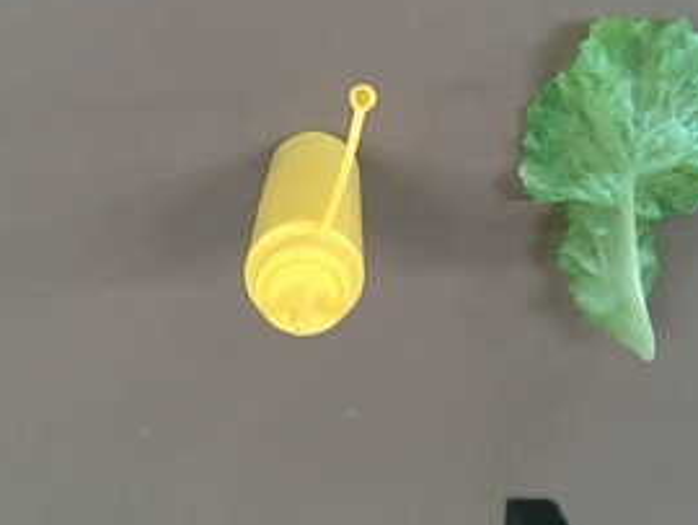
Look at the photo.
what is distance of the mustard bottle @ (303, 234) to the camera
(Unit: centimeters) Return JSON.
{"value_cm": 39.5}
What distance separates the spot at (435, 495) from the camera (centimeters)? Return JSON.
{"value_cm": 61.1}
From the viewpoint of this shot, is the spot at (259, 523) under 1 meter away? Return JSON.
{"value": true}
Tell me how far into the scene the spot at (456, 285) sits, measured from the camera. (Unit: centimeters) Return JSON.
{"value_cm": 56.0}
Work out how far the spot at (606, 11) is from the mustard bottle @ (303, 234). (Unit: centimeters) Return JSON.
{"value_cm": 21.6}
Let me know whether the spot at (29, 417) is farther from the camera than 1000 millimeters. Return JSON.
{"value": false}
